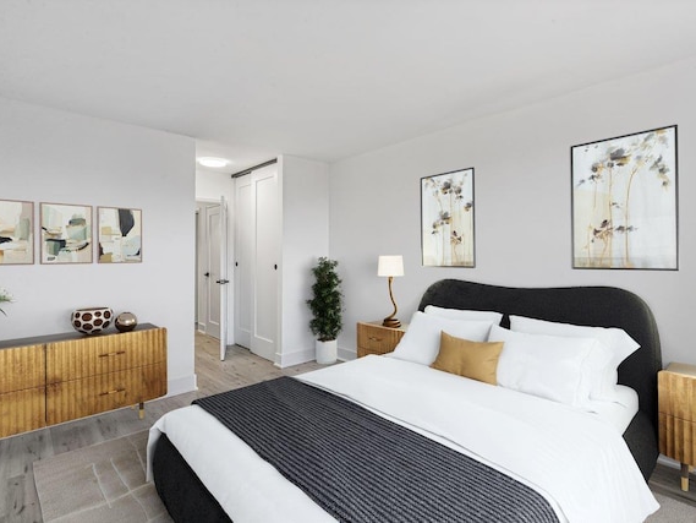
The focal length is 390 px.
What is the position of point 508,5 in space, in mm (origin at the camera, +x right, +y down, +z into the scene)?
(808, -1284, 1907)

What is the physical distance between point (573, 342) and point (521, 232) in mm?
1145

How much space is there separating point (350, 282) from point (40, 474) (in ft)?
10.8

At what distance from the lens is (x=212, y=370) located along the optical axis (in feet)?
15.5

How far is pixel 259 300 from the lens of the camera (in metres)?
5.43

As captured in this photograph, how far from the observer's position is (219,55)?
8.01ft

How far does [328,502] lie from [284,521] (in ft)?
0.52

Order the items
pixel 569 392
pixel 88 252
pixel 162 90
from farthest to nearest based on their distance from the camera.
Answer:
pixel 88 252 → pixel 162 90 → pixel 569 392

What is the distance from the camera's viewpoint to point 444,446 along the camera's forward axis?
1715mm

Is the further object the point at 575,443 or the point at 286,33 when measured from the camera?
the point at 286,33

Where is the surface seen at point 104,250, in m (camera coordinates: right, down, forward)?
(-2.19, -0.10, 3.60)

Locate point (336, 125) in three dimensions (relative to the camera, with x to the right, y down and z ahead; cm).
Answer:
(-10, -131, 373)

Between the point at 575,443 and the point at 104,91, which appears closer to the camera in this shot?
the point at 575,443

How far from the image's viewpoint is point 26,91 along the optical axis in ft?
9.87

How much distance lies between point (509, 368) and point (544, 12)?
203cm

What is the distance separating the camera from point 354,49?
2342mm

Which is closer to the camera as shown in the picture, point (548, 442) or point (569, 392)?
point (548, 442)

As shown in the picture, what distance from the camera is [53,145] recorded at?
3.35 m

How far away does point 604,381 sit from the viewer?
2.30m

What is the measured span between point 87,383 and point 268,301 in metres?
2.34

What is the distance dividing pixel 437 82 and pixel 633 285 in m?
1.99

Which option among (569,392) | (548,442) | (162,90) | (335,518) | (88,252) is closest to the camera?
(335,518)

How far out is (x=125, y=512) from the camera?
2172mm
